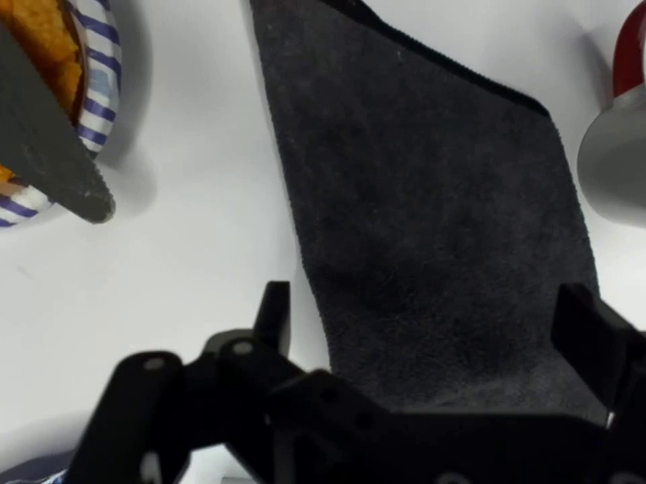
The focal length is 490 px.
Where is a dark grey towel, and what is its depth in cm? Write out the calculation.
Pixel: (444, 240)
Edges: (299, 238), (571, 179)
Size in pixels = √((571 − 299)² + (238 − 179)²) = 278 px
Physical size ≈ 14.6 cm
Depth = focal length × physical size ÷ size in pixels = 490 × 14.6 ÷ 278 = 25.7 cm
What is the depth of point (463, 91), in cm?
25.5
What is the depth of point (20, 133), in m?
0.21
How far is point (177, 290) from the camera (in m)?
0.26
